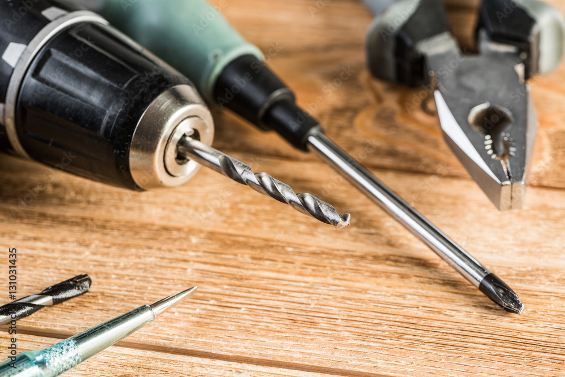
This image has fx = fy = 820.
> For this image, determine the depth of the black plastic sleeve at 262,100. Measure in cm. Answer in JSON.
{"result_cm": 27.0}
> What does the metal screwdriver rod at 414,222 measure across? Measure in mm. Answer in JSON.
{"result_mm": 6}
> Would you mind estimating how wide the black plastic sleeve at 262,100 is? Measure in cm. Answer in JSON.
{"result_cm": 1.7}
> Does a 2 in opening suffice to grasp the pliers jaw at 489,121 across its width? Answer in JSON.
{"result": true}
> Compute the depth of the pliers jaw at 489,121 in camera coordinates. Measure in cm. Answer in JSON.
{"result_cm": 27.2}
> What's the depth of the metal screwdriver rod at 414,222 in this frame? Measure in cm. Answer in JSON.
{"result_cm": 24.5}
